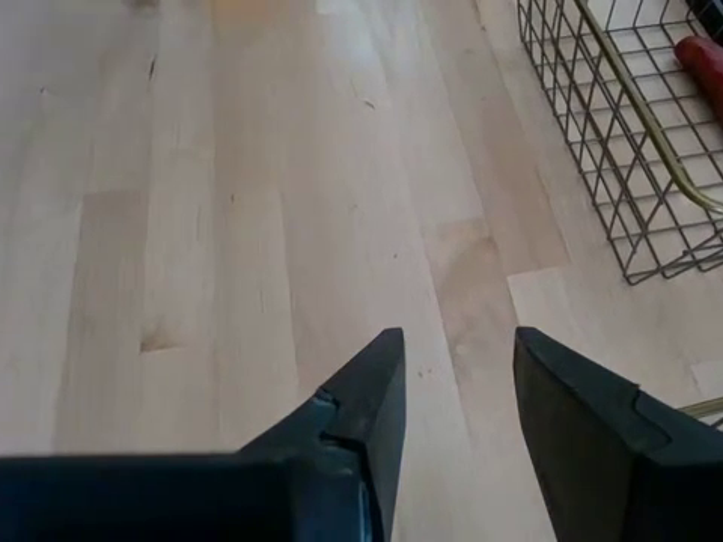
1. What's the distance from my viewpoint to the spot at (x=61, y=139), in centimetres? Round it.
40 cm
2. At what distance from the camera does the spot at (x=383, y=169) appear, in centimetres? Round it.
36 cm
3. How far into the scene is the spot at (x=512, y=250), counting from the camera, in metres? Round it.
0.32 m
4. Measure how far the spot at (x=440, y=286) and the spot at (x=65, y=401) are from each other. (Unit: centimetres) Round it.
24 cm
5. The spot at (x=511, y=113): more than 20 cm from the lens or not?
Yes
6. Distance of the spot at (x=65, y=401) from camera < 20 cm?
No
